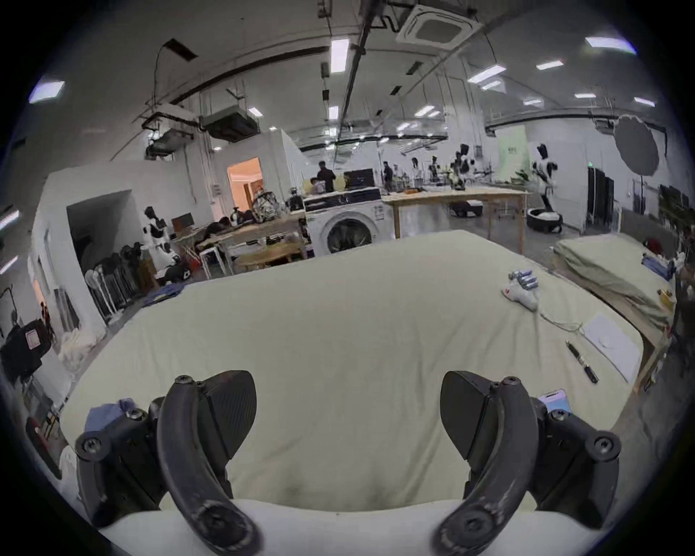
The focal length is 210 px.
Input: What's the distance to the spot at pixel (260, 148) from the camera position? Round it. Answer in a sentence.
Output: By my estimate, the spot at pixel (260, 148) is 5.1 m from the camera.
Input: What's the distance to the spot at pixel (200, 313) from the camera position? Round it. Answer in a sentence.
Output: By my estimate, the spot at pixel (200, 313) is 0.7 m from the camera.
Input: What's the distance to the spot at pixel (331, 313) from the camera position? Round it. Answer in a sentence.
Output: By my estimate, the spot at pixel (331, 313) is 0.6 m from the camera.
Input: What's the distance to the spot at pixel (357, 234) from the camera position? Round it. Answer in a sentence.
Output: By my estimate, the spot at pixel (357, 234) is 1.6 m from the camera.
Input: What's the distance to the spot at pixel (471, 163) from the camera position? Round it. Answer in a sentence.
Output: By my estimate, the spot at pixel (471, 163) is 3.2 m from the camera.
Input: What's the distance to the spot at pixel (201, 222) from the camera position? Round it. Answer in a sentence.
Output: By my estimate, the spot at pixel (201, 222) is 5.0 m from the camera.
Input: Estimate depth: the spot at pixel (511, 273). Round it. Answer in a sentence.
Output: The estimated depth of the spot at pixel (511, 273) from the camera is 0.6 m.
